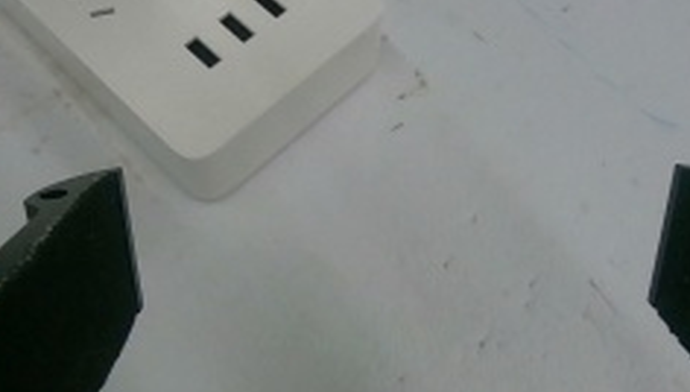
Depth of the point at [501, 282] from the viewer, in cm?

Roughly 20.6 cm from the viewpoint.

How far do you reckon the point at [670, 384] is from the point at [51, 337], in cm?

Just about 18.7 cm.

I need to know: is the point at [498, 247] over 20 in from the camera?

no

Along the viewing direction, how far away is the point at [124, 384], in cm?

The depth is 18.7 cm.

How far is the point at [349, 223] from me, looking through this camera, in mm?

Estimated at 212 mm.

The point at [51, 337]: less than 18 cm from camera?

yes

